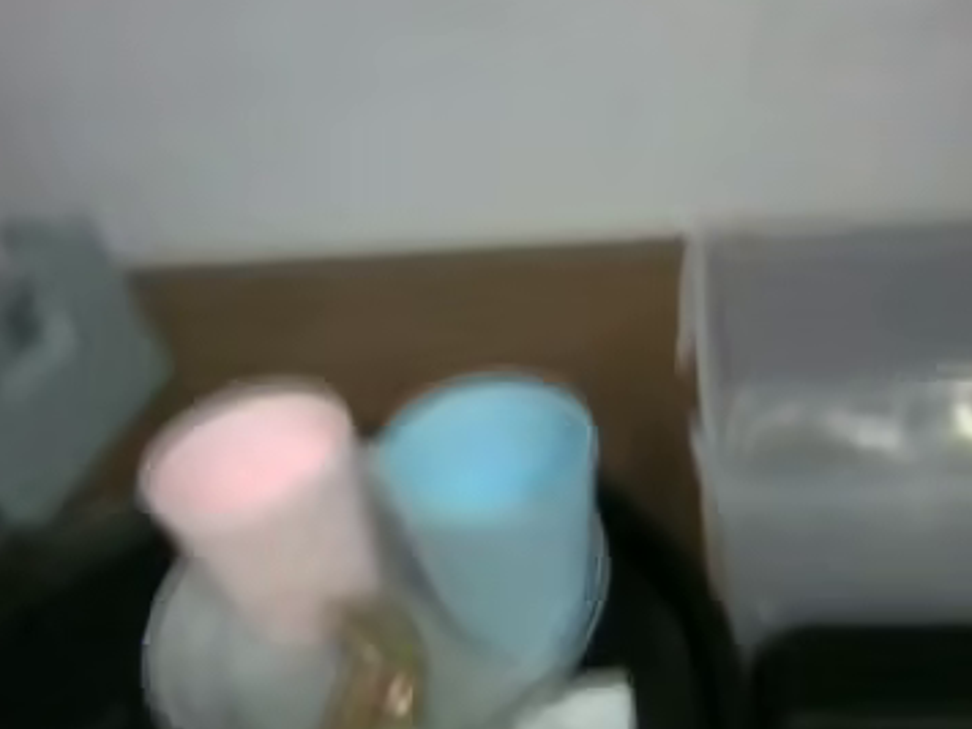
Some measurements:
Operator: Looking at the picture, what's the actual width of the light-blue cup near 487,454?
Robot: About 7.0 centimeters, judging by the image.
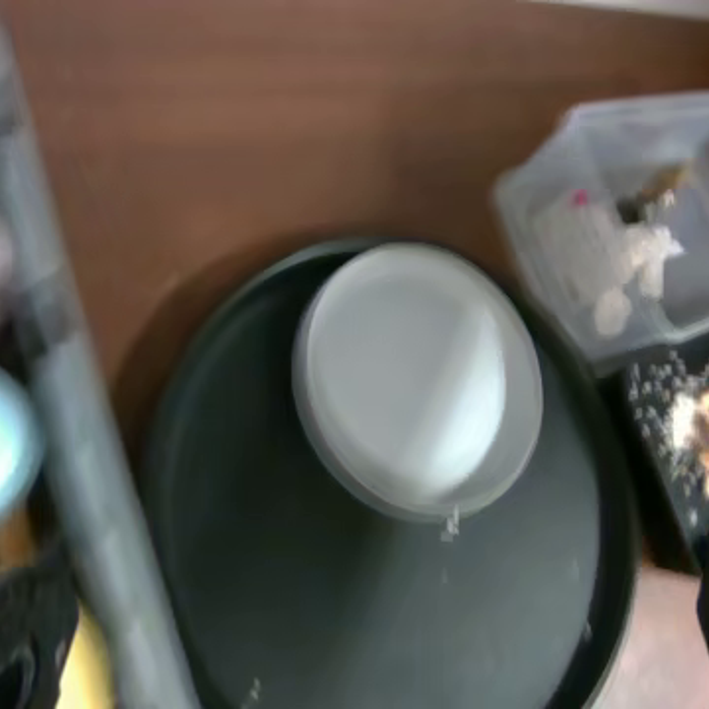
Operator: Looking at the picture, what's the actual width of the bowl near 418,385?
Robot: About 18.9 centimeters, judging by the image.
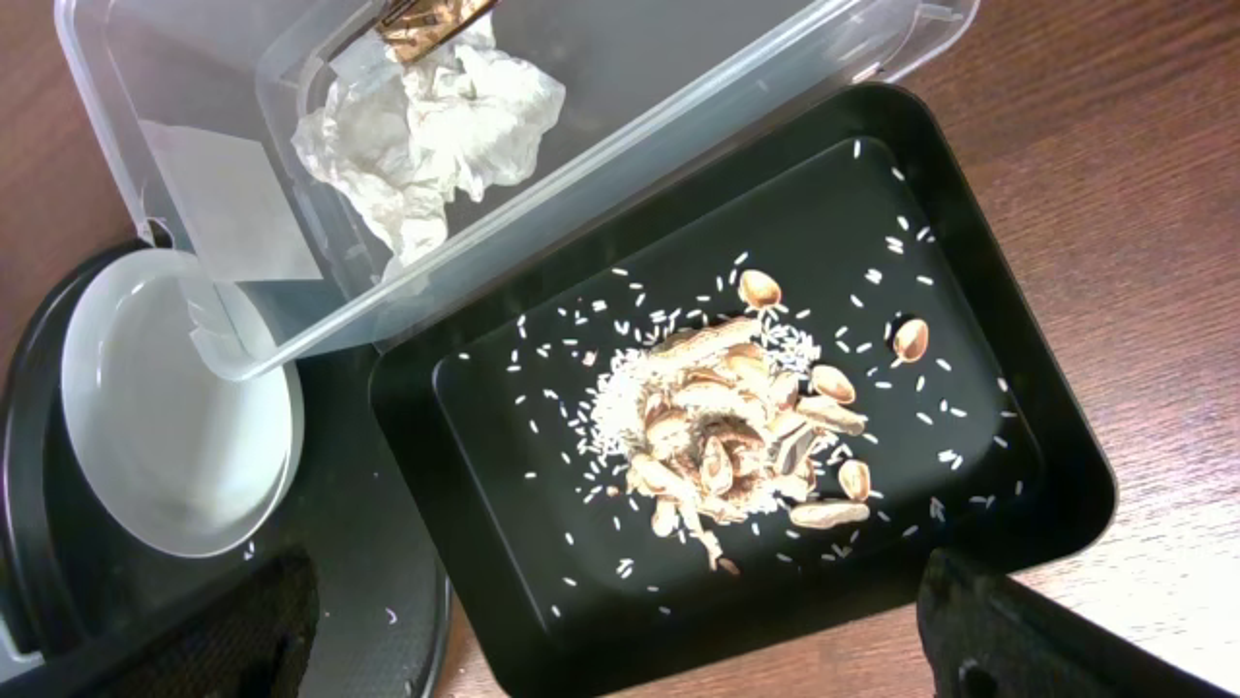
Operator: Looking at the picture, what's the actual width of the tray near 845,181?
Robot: About 27.8 centimeters, judging by the image.
